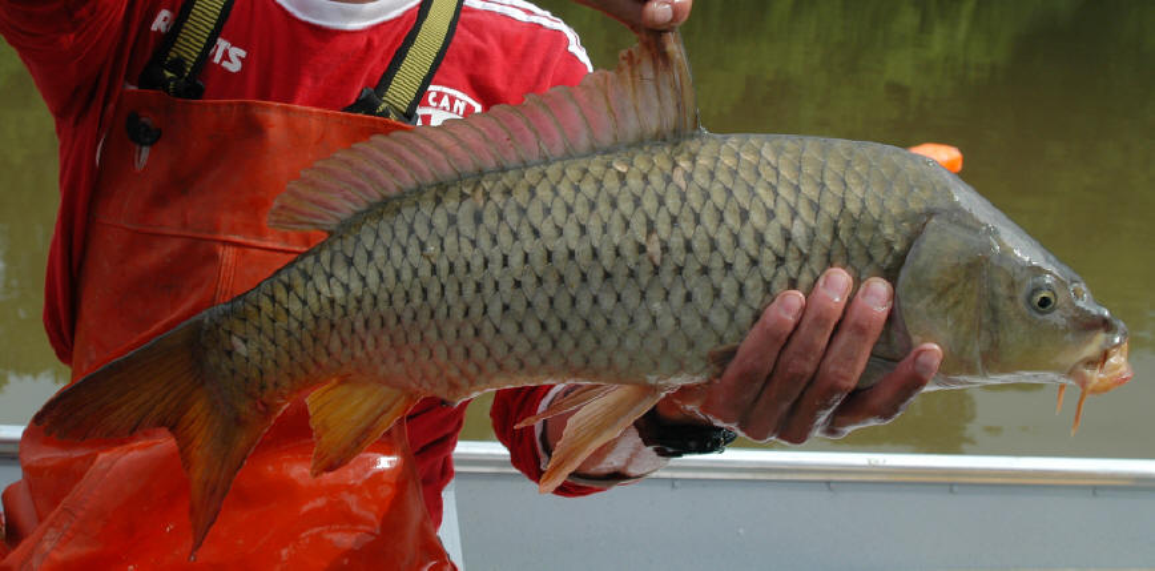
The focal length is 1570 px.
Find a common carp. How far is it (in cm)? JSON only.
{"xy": [584, 274], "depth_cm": 85.3}
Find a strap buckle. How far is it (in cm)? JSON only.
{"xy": [377, 108], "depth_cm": 103.3}
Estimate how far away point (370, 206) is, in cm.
88.5
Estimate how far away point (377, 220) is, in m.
0.88
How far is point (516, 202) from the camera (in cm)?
86.2
